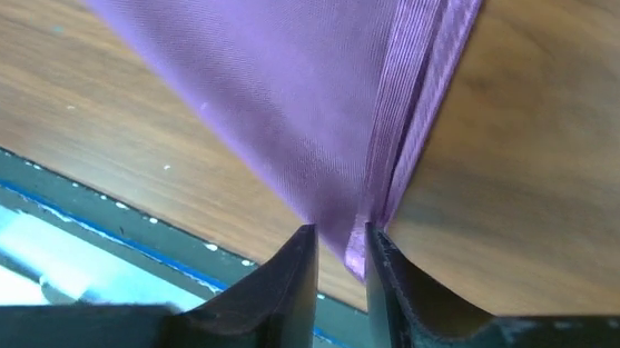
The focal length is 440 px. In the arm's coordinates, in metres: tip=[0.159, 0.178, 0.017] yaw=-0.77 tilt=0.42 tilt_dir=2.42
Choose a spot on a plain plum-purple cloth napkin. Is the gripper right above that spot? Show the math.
Plain plum-purple cloth napkin: at (308, 28)
Going straight down, the gripper lands at: (345, 221)
Gap right in the image ≈ -0.010 m
Gap up in the image ≈ 0.072 m
Image right, in the arm's axes = (cos(yaw), sin(yaw)) = (cos(-0.77), sin(-0.77)) = (0.718, -0.696)
Image up, in the arm's axes = (-sin(yaw), cos(yaw)) = (0.696, 0.718)
Move = gap right * image right + gap up * image up = -0.010 * (0.718, -0.696) + 0.072 * (0.696, 0.718) = (0.043, 0.059) m
New position = tip + move = (0.159, 0.178) + (0.043, 0.059) = (0.202, 0.237) m
Distance to move = sqrt(0.043^2 + 0.059^2) = 0.073 m
Lined up (within 0.02 m)? 0.073 >= 0.02, so no
